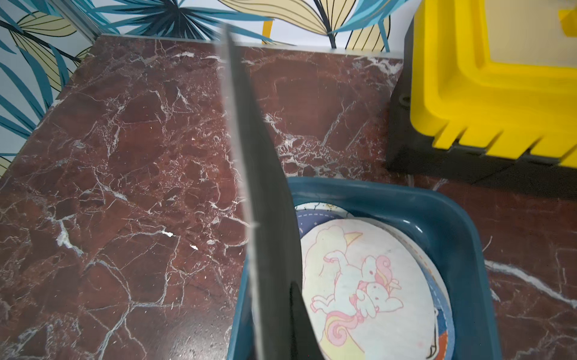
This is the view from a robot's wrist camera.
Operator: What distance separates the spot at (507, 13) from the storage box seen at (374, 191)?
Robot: About 18.5 cm.
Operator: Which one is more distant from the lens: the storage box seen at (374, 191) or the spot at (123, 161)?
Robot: The spot at (123, 161).
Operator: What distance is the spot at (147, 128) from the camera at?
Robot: About 41.5 cm.
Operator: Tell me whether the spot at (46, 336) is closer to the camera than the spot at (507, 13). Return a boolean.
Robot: False
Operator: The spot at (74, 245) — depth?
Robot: About 34.9 cm.
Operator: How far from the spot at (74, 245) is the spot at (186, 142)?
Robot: About 24.8 cm.
